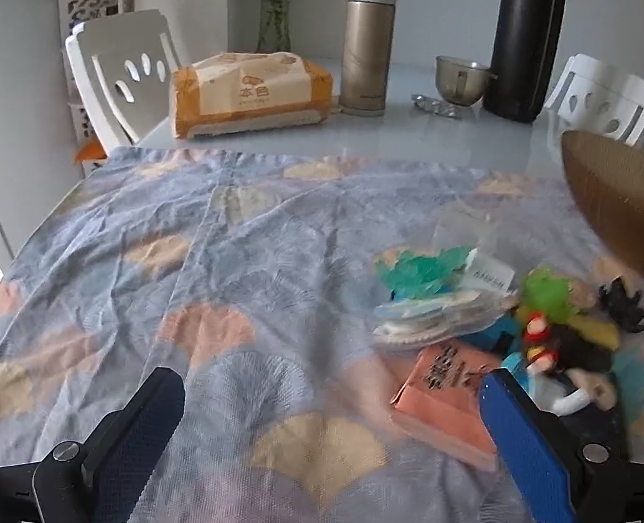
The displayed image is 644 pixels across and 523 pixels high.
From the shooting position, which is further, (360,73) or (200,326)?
(360,73)

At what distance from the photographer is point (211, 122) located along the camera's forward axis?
1.337ft

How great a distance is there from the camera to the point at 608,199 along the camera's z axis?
0.755 ft

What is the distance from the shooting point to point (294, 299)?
221 millimetres

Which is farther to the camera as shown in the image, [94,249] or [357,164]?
[357,164]

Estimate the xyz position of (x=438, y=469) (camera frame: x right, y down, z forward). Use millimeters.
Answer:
(50, 90, 143)

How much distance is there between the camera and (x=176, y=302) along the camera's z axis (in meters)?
0.212

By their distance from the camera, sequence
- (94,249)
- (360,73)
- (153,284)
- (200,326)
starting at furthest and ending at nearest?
(360,73) → (94,249) → (153,284) → (200,326)

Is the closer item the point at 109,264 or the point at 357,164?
the point at 109,264

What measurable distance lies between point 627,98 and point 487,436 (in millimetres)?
887

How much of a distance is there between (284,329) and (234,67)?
348 millimetres

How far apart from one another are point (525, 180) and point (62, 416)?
459 mm

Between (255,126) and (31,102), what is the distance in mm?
812

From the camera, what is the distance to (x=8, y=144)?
27.22 inches

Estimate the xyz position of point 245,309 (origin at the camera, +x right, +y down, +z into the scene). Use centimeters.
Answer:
(-4.3, 2.7, 21.2)

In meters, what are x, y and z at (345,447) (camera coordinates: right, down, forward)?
(0.010, 0.080, 0.152)

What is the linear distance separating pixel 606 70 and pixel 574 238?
0.730m

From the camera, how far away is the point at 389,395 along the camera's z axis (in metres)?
0.174

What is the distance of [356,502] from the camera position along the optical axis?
13.2 centimetres

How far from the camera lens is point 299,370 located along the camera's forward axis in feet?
0.599

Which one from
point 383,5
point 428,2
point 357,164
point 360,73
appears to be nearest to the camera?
point 357,164

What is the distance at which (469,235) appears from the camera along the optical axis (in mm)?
286

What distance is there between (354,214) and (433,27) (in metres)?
0.889
